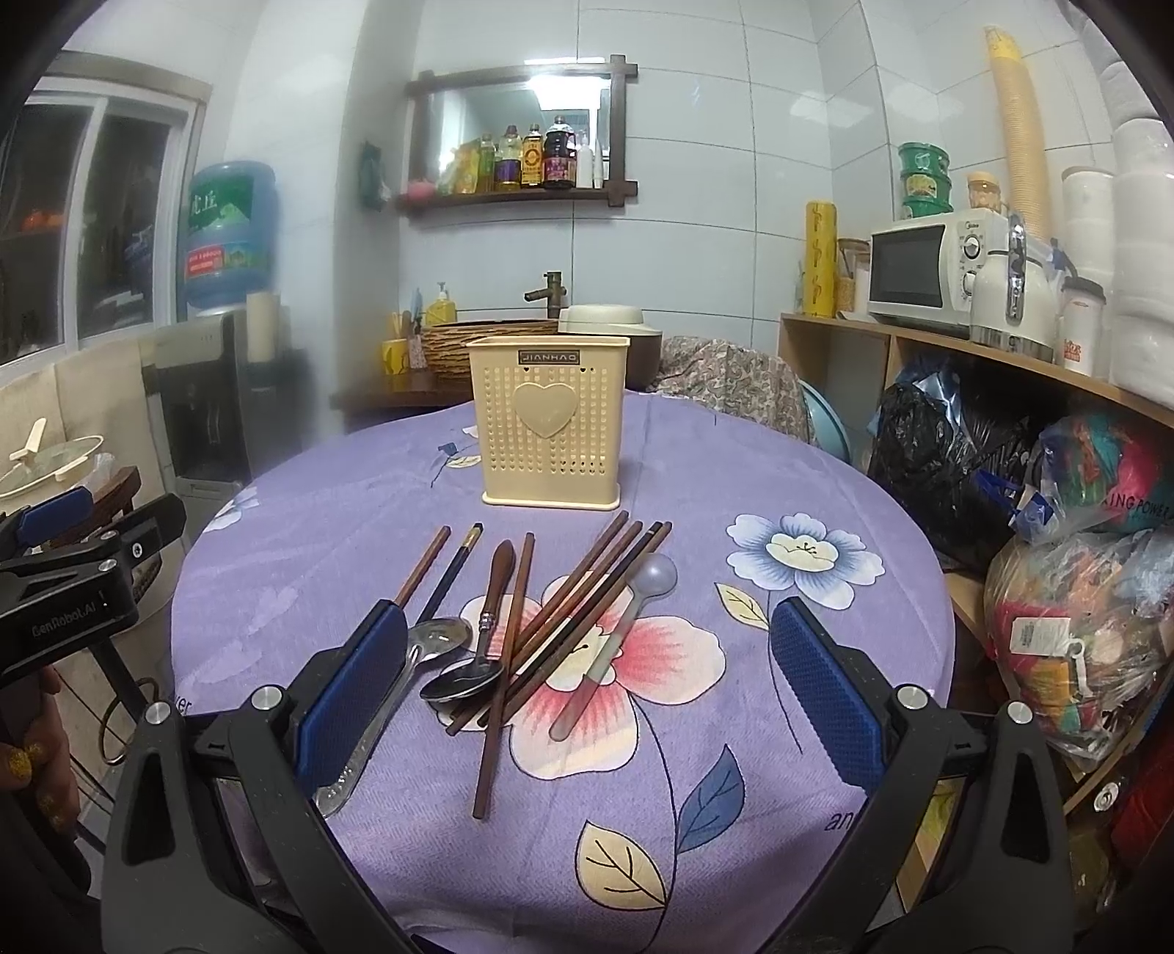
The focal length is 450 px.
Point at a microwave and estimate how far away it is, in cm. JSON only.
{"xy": [927, 260], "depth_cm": 67.9}
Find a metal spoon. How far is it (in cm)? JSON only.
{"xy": [654, 577], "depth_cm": 30.5}
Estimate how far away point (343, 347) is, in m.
1.057
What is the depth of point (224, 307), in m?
0.776
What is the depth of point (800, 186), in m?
1.172
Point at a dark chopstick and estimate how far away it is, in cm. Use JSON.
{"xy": [491, 750], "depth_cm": 18.0}
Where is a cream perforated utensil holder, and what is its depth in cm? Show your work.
Position in the image: (548, 395)
Endpoints: (476, 416), (620, 423)
Apparent size = √((620 - 476)² + (423 - 416)²) = 144 px
Actual size ≈ 13.0 cm
Distance from the camera = focal length · actual size / apparent size = 450 · 13.0 / 144 = 40.6 cm
